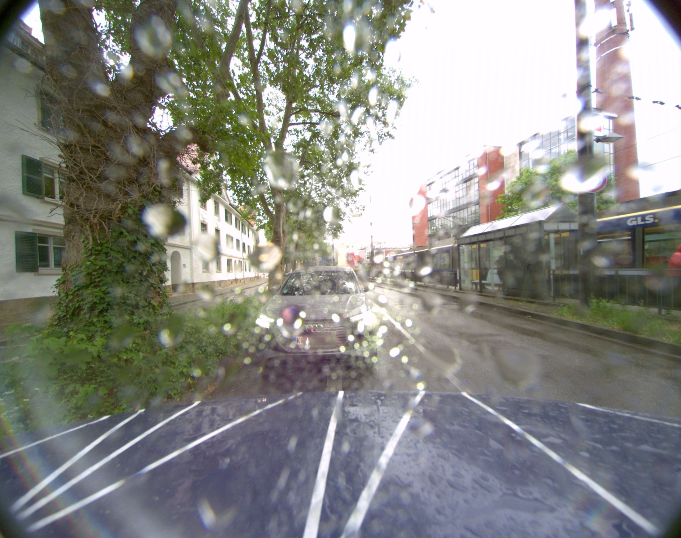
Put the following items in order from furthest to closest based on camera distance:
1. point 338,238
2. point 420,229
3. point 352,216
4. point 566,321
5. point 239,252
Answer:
point 420,229
point 239,252
point 338,238
point 352,216
point 566,321

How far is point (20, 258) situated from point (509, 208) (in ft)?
120

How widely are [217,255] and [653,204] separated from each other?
28.7 meters

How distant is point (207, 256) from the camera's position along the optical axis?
899 inches

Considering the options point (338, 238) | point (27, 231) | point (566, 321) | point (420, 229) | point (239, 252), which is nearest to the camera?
point (566, 321)

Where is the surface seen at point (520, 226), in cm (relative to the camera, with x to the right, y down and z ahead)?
(646, -162, 863)

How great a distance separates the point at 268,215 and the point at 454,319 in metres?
10.1

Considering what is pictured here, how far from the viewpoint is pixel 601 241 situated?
326 inches

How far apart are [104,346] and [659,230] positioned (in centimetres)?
1286

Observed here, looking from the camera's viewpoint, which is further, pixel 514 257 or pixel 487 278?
pixel 487 278

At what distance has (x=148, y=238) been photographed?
3342 mm

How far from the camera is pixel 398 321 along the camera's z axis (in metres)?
7.31

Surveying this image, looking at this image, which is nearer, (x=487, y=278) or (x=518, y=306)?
(x=518, y=306)

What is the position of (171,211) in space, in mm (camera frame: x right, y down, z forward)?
(-2684, -944, 3762)

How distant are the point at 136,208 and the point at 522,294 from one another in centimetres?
1060

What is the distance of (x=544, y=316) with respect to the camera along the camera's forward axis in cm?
661

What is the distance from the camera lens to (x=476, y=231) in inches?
439

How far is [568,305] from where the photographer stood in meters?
7.44

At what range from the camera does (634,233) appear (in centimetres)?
741

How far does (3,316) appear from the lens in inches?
329

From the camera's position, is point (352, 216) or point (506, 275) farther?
point (352, 216)

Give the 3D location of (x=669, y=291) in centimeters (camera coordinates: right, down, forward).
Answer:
(695, 43, 508)

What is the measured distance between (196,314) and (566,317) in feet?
32.4
